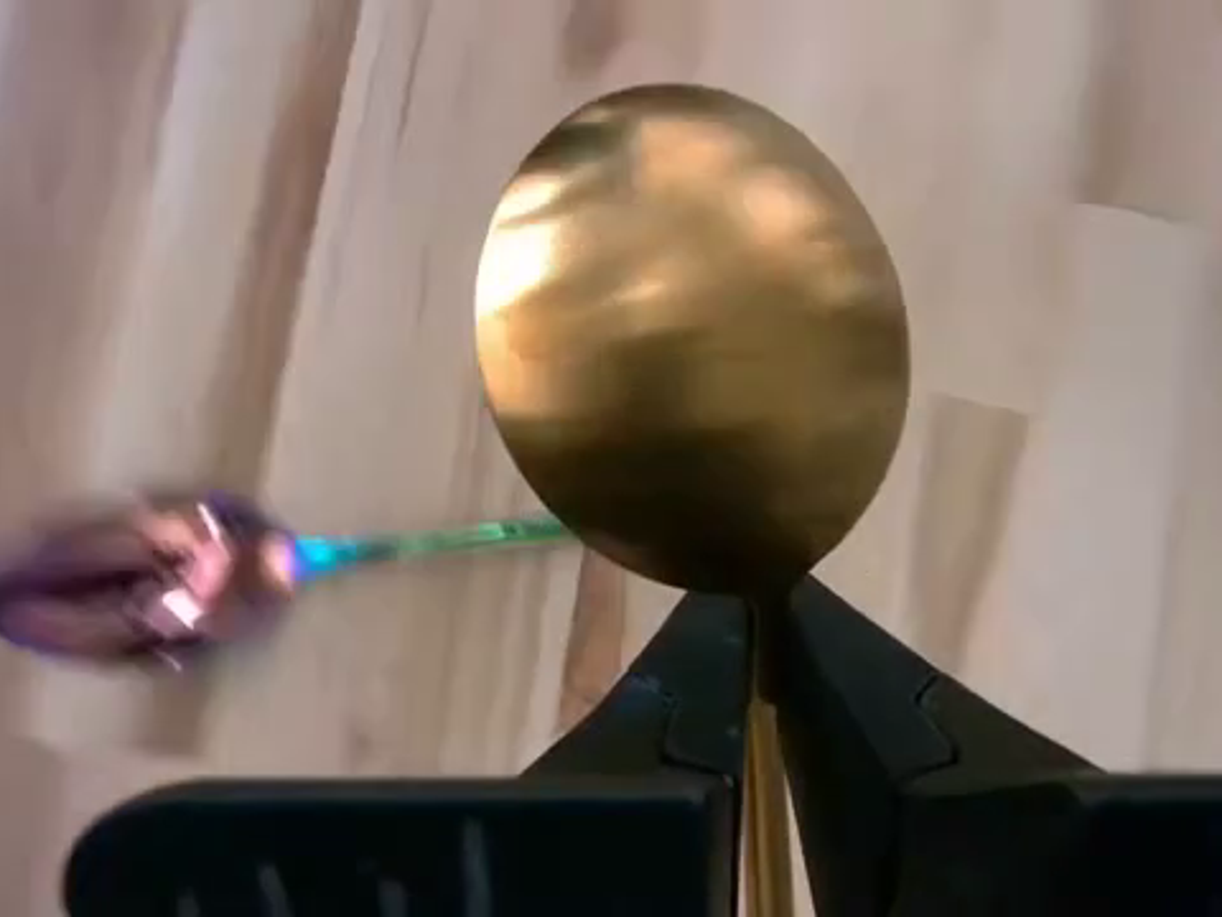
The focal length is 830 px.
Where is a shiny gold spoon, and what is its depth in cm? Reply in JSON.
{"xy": [691, 296], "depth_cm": 8.1}
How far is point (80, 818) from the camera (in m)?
0.208
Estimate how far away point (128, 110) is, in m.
0.219
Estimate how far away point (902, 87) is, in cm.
25.2
